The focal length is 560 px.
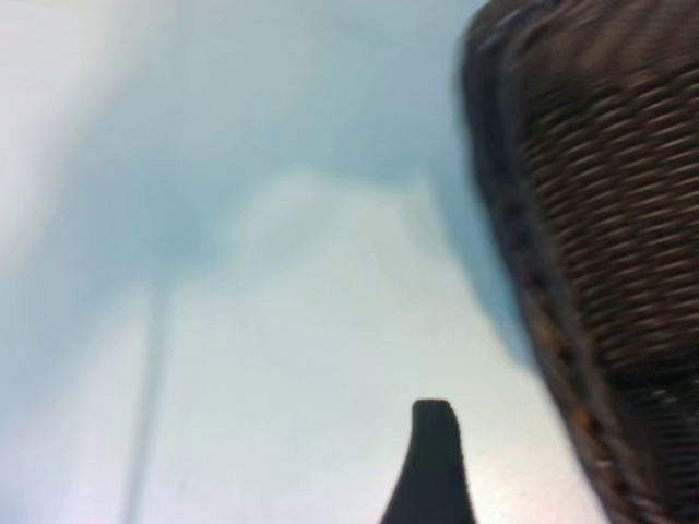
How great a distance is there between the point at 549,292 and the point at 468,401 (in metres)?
0.06

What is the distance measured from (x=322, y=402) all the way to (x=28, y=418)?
127 mm

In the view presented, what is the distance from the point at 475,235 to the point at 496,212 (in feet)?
0.04

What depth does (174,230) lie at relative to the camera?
0.771 feet

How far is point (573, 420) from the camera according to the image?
236 millimetres

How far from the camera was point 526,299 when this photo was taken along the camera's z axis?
0.23 m

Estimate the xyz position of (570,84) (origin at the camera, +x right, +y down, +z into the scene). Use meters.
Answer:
(0.093, -0.071, 0.247)

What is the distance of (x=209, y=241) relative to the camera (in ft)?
0.77

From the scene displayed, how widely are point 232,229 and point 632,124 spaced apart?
17.9 centimetres

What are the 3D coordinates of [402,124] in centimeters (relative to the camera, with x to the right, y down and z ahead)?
(1.9, -5.0, 22.9)

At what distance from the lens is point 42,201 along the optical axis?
23.7 cm

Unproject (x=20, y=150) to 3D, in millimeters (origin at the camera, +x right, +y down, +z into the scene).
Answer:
(-140, -40, 236)

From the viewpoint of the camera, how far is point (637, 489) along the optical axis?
0.24m

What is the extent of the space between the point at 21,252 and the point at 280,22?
0.474 feet

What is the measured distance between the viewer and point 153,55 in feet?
0.76

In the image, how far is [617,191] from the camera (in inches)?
9.82

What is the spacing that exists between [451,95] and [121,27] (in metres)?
0.14

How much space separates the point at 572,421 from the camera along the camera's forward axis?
236mm
